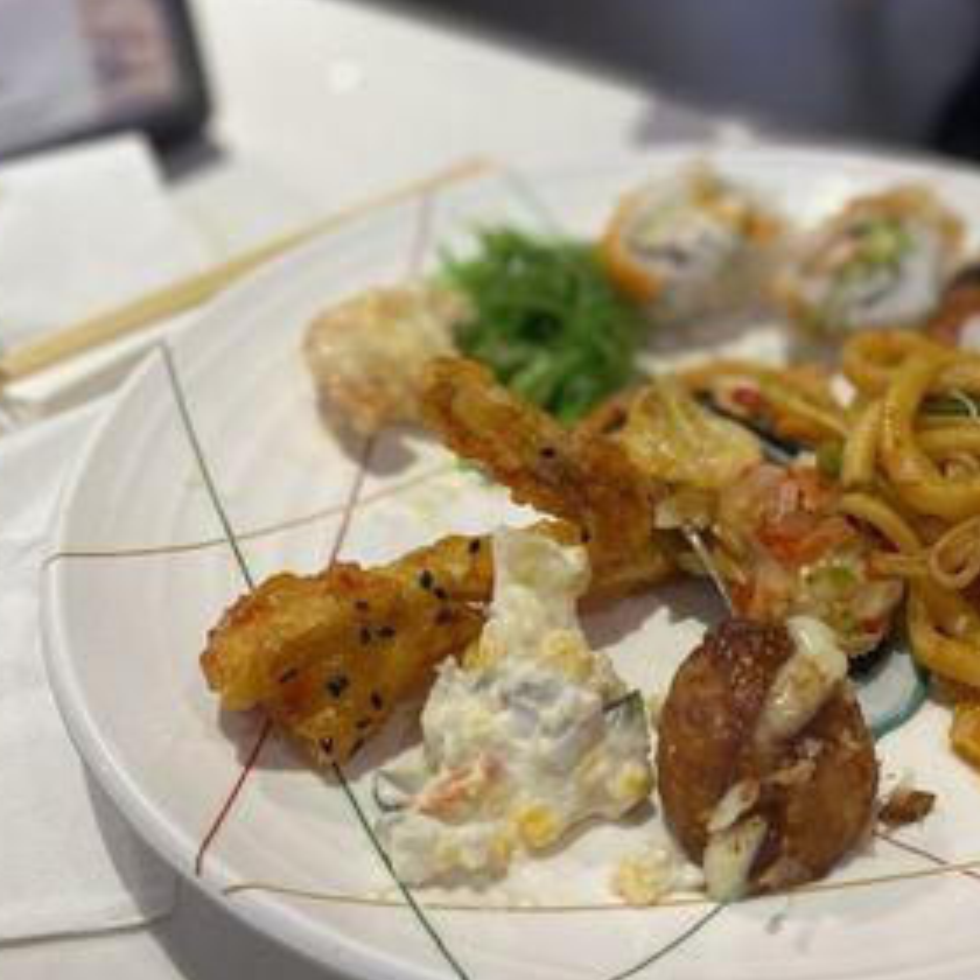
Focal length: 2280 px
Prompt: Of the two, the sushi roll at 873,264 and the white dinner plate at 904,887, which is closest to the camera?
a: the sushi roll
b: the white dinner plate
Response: b: the white dinner plate

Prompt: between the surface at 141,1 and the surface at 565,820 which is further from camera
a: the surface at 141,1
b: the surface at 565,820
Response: a: the surface at 141,1

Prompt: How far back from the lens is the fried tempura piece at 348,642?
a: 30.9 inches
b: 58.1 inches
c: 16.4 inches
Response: c: 16.4 inches

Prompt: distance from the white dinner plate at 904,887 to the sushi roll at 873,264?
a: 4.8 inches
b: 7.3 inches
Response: b: 7.3 inches

